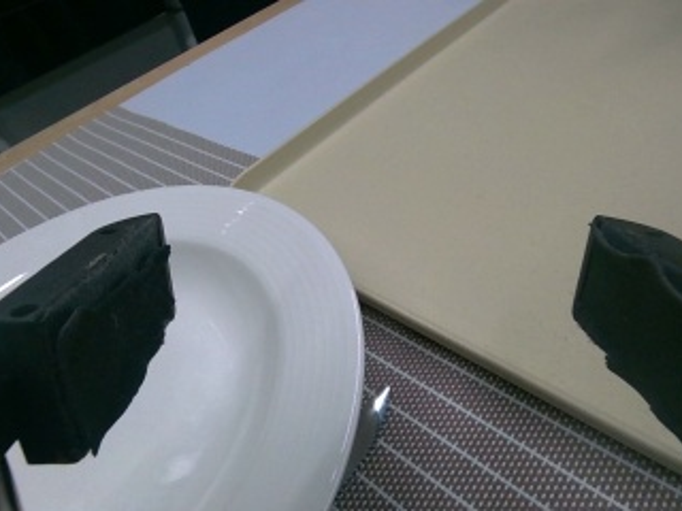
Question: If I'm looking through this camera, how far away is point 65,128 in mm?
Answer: Point 65,128 sits about 439 millimeters away.

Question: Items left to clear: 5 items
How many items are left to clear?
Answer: 5 items

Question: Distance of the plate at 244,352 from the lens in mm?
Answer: 177 millimeters from the camera.

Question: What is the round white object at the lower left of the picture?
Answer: A plate

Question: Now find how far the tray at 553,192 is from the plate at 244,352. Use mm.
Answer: It comes to 158 millimeters.

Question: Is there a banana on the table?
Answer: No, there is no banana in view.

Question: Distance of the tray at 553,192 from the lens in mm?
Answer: Looks like 218 millimeters.

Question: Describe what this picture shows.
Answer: Two dark gripper fingers are held over a table with a white plate, a beige tray, a striped woven mat and a shiny metal utensil partly under the plate.

